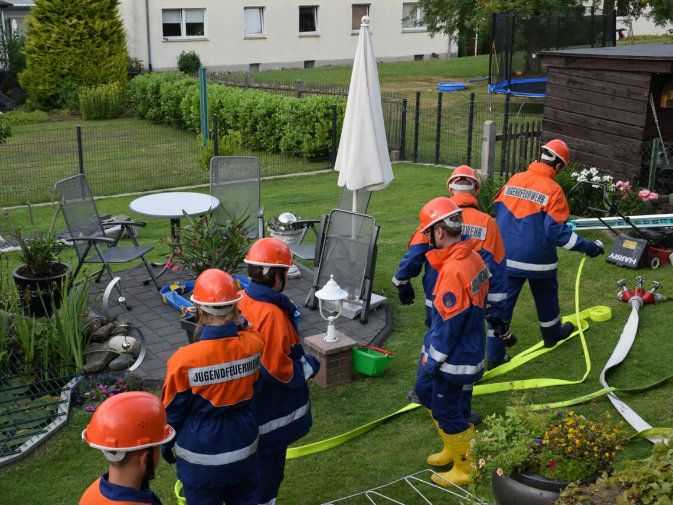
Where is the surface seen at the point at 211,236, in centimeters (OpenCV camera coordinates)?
(-127, -16, 759)

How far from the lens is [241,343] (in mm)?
3773

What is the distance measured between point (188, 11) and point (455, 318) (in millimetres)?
26751

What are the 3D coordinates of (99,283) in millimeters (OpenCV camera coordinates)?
(-2686, 354, 8494)

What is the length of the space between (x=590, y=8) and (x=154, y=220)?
14.1 m

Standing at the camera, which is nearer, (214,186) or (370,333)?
(370,333)

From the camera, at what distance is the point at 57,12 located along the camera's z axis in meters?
23.3

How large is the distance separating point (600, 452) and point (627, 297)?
15.5 ft

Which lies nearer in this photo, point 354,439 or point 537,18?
point 354,439

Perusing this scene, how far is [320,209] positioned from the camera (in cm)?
1224

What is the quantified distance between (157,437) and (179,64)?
27190 millimetres

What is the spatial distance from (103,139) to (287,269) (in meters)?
15.7

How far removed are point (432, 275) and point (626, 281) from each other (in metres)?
4.16

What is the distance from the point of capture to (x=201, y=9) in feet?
95.6

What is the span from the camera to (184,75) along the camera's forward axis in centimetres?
2323

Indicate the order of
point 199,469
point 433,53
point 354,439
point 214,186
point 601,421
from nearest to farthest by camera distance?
point 199,469, point 601,421, point 354,439, point 214,186, point 433,53

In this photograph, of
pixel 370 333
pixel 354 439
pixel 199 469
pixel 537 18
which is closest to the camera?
pixel 199 469

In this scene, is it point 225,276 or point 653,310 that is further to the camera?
point 653,310

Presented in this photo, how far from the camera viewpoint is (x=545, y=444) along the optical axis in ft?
12.8

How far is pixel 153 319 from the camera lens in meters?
7.62

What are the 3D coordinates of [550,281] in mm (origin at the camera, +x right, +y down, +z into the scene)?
(1891, 256, 6684)

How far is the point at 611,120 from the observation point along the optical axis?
37.1 ft

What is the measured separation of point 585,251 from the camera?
6614 millimetres
